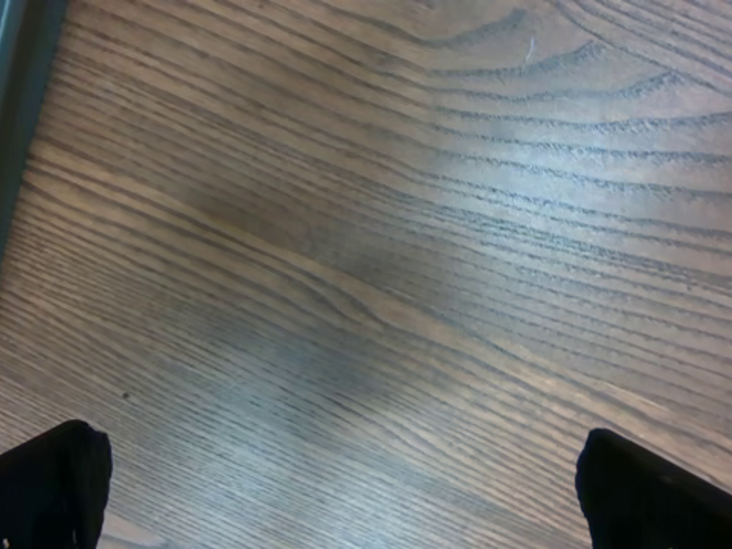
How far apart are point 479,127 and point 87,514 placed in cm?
18.0

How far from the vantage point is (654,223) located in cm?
20.4

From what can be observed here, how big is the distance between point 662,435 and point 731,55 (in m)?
0.154

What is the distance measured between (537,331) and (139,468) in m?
0.197

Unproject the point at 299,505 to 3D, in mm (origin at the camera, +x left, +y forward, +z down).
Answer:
(32, 234, 110)

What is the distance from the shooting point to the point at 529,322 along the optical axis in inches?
8.39

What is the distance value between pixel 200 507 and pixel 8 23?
0.217 meters

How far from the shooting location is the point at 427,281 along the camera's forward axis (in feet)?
0.695

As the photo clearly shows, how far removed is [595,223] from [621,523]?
0.470 ft

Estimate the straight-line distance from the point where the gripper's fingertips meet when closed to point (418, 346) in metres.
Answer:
0.126

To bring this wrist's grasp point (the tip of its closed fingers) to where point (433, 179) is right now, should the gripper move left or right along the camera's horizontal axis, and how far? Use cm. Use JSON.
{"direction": "right", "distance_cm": 3.4}

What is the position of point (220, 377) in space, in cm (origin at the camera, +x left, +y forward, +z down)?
(6.7, 22.4, 4.7)

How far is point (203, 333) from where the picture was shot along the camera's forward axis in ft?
0.722

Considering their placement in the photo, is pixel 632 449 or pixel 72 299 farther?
pixel 72 299

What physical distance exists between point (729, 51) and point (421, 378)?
17.3 centimetres

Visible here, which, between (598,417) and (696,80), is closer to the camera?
(696,80)

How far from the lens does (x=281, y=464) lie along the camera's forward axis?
231 millimetres

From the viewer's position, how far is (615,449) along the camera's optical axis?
87 millimetres

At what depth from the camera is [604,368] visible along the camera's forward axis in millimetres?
215

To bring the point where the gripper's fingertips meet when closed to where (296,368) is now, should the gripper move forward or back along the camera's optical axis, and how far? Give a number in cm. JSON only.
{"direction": "forward", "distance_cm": 12.6}

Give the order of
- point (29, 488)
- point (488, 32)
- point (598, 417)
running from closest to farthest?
point (29, 488)
point (488, 32)
point (598, 417)

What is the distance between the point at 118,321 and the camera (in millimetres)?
221

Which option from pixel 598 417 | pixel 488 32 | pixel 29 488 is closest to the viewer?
pixel 29 488

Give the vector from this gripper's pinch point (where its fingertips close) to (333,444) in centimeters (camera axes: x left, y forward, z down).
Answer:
(0.9, 13.3, 4.4)

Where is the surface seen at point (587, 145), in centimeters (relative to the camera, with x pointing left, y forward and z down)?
(-8.7, 19.9, -5.1)

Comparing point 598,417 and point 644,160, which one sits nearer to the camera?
point 644,160

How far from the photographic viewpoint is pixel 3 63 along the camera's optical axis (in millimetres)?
162
